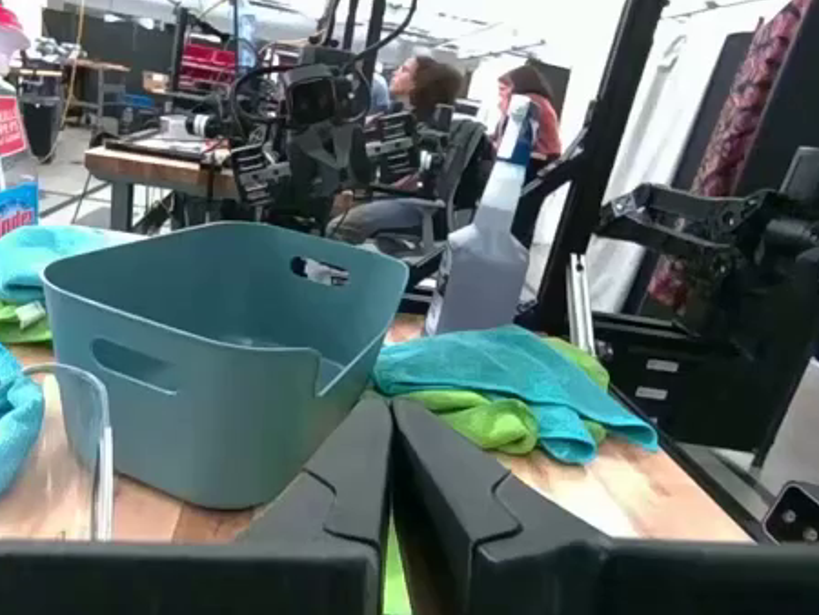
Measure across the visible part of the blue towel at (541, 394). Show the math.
True size ≈ 24.4 cm
Edge pixels: (404, 343), (656, 437)
Size in pixels = √((656 − 404)² + (437 − 343)²) = 269 px
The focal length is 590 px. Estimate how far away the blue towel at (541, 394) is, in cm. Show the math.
Distance = focal length × true size ÷ size in pixels = 590 × 24.4 ÷ 269 = 53.5 cm
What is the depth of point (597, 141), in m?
0.74
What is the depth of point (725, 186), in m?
2.51
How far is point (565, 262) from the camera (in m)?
0.79
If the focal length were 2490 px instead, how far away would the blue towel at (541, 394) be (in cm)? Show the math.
Distance = focal length × true size ÷ size in pixels = 2490 × 24.4 ÷ 269 = 225.9 cm
